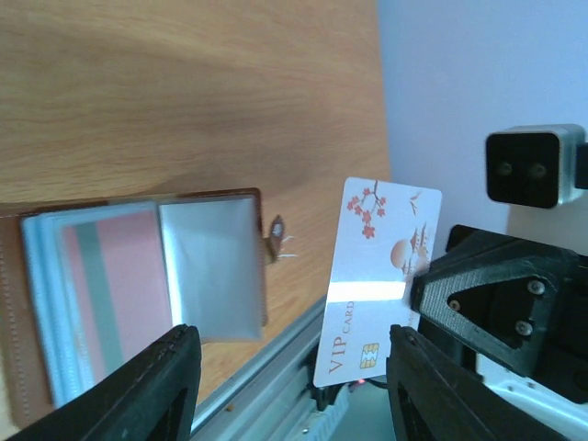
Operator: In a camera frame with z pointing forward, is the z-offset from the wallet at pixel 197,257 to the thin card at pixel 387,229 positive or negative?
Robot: negative
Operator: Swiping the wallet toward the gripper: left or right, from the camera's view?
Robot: right
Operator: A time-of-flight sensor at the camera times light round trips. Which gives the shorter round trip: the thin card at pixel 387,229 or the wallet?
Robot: the thin card
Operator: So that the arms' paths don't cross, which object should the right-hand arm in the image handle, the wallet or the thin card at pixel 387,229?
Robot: the thin card
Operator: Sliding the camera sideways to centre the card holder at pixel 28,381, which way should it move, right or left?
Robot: left
